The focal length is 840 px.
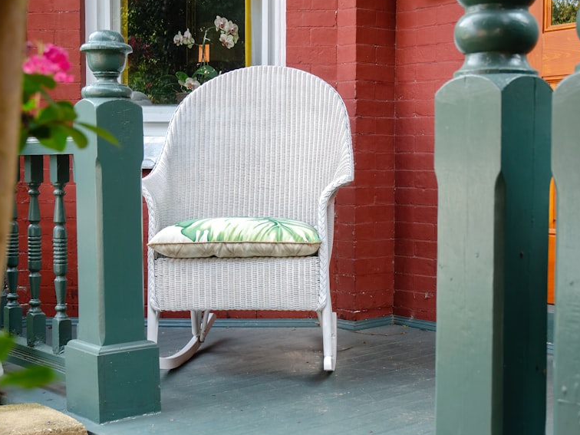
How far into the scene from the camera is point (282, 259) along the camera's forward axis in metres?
2.71

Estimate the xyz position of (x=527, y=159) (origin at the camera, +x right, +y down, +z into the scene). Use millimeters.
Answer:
(382, -93, 1358)

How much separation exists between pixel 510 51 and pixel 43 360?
6.40 ft

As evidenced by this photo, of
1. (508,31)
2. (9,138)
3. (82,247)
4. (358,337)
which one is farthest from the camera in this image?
(358,337)

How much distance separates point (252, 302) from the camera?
2713 mm

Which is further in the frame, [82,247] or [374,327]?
[374,327]

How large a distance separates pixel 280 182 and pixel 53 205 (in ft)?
4.05

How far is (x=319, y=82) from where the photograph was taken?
320 centimetres

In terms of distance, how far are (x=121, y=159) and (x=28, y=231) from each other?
2.05ft

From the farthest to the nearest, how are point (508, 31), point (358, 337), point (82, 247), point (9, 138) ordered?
point (358, 337) → point (82, 247) → point (508, 31) → point (9, 138)

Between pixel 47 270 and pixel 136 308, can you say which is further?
pixel 47 270

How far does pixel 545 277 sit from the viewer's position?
4.66ft

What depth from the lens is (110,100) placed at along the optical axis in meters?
2.34

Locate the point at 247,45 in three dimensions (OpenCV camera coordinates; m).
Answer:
(-0.20, -0.81, 3.97)

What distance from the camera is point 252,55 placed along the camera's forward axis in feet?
13.0

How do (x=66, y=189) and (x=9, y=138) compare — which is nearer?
(x=9, y=138)

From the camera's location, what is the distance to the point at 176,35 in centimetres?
401

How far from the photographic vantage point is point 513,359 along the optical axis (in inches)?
53.6

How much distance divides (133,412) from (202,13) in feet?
7.22

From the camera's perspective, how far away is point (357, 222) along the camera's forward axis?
369 centimetres

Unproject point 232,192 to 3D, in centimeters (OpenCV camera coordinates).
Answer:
(-22, -10, 326)

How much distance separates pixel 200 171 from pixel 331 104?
0.56 metres

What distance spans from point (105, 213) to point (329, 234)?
34.9 inches
